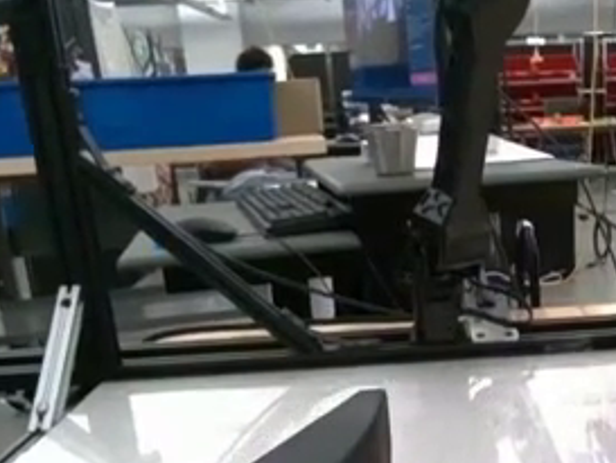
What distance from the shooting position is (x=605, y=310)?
0.817m

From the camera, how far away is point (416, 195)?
1.120 meters

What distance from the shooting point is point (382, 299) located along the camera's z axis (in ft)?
3.785

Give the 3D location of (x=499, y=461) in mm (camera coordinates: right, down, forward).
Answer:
(144, 175, 525)

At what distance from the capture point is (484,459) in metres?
0.534

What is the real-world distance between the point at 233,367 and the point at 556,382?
34.6 cm

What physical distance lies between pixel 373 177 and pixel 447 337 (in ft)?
1.601

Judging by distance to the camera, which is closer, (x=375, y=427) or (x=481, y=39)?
(x=375, y=427)

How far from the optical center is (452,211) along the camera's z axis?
720mm

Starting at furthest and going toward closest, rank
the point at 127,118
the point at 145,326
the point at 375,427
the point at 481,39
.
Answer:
the point at 127,118
the point at 145,326
the point at 481,39
the point at 375,427

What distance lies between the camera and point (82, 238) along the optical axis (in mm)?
777

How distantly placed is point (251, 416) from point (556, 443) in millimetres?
281

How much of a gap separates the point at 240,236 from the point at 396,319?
423mm

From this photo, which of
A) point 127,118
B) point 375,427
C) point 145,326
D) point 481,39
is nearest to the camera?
point 375,427

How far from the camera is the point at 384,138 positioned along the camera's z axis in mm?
1201

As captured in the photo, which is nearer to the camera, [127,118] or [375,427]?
[375,427]

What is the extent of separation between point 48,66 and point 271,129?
5.357 ft

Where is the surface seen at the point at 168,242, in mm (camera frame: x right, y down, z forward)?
(-134, 14, 779)

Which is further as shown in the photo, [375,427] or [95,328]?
[95,328]

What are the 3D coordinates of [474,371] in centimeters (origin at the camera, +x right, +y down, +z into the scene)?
(16.7, 14.0, 70.7)

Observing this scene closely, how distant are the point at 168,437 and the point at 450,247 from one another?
12.59 inches

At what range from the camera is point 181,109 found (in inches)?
92.84

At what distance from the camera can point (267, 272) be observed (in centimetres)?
113.3
